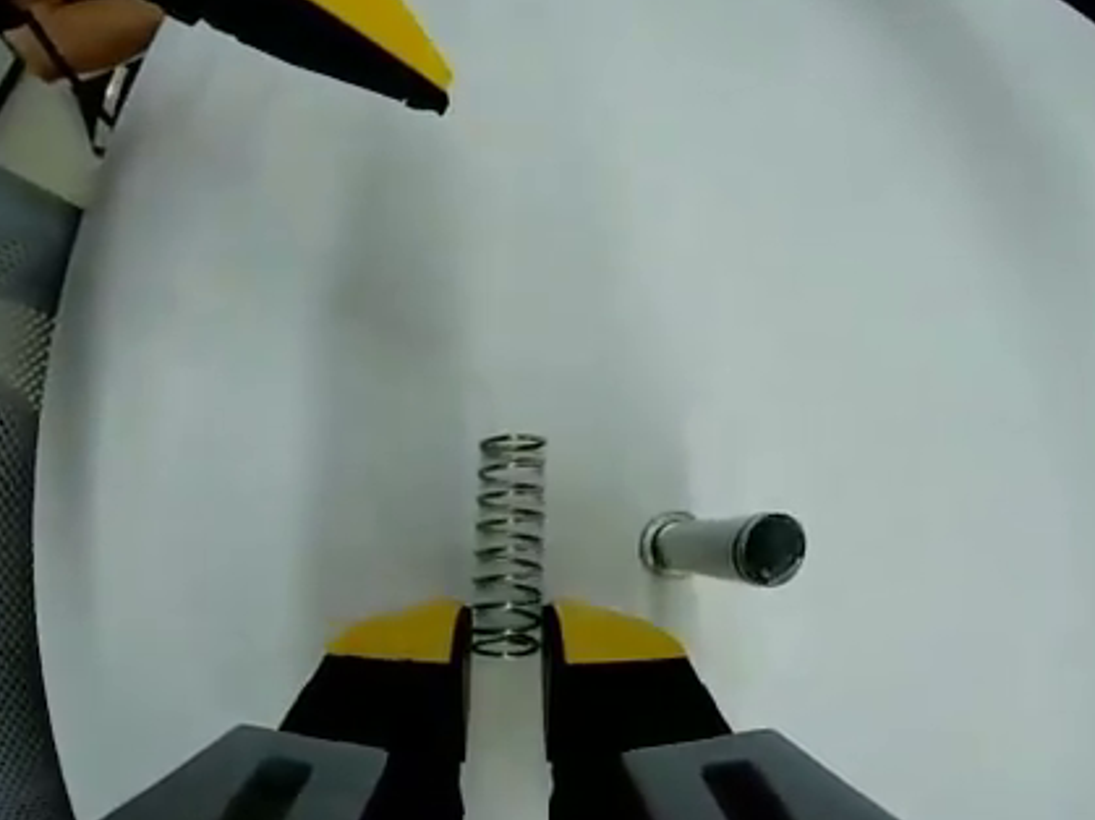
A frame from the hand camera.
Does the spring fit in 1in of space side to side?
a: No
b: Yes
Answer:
b
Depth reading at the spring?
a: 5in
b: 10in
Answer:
a
